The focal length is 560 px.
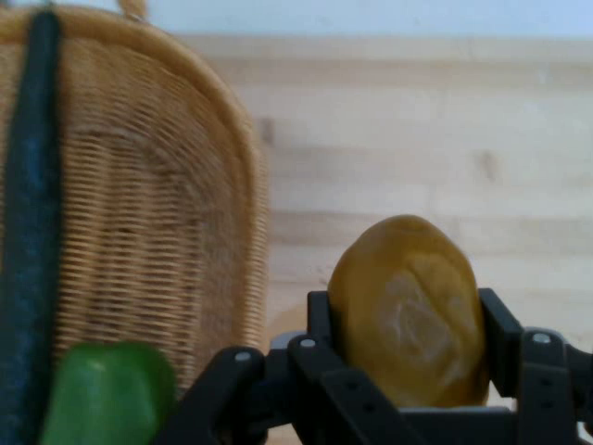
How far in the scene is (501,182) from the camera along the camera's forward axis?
0.381 metres

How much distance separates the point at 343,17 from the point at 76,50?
0.197 meters

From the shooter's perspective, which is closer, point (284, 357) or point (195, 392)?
point (195, 392)

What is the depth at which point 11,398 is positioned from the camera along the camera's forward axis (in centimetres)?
29.1

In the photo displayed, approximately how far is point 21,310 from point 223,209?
0.425 ft

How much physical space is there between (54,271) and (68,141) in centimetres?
10.4

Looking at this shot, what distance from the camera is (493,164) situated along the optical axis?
0.385 meters

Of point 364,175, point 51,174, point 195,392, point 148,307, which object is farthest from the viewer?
point 364,175

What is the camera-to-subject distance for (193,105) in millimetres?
360

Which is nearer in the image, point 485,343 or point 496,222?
point 485,343

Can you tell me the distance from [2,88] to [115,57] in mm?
79

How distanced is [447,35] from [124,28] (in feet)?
0.762

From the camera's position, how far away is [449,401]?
147 millimetres

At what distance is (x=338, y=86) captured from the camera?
0.410m

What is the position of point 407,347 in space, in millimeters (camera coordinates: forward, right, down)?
(150, 29, 33)

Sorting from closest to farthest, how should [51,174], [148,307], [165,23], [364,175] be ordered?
[51,174] → [148,307] → [364,175] → [165,23]

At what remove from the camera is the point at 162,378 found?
11.85 inches

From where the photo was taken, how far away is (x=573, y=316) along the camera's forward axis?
35.0 centimetres

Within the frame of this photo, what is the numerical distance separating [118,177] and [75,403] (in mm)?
158

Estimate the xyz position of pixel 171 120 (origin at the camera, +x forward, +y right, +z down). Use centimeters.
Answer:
(38.0, -8.5, -6.9)

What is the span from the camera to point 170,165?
38.1 centimetres

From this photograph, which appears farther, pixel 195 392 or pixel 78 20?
pixel 78 20

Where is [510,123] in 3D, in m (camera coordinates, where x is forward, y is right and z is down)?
(0.395, 0.150, -0.069)
